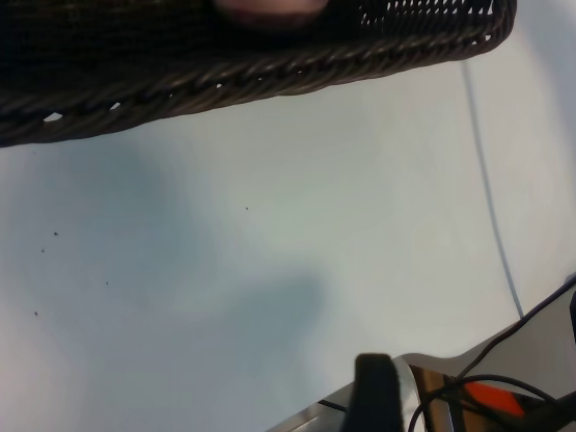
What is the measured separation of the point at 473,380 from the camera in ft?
1.289

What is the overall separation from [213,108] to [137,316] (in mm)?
121

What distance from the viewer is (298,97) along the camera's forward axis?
30.9cm

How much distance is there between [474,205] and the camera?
1.277 ft

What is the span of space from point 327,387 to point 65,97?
23.4 centimetres

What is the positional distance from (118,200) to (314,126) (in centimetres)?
12.0

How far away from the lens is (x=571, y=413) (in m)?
0.348

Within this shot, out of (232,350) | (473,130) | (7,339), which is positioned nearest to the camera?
(7,339)

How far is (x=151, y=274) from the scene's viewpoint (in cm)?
27.4

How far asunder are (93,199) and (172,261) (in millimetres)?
49

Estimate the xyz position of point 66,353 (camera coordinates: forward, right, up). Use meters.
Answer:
(0.257, -0.102, -0.064)

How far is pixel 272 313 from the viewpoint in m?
0.311

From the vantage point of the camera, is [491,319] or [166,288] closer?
[166,288]

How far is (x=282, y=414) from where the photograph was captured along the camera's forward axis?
0.319 m

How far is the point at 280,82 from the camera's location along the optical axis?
21.3 cm

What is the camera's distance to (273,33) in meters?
0.283

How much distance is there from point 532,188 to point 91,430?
0.350m

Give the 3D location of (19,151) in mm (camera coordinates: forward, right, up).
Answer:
(241, -117, 28)

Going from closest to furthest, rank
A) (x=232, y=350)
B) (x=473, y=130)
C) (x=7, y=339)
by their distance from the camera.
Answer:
(x=7, y=339) → (x=232, y=350) → (x=473, y=130)

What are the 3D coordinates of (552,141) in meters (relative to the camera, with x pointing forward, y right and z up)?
(0.429, 0.214, 0.060)

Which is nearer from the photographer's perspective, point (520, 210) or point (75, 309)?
point (75, 309)

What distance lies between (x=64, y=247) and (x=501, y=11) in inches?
9.47

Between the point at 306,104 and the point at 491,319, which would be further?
the point at 491,319
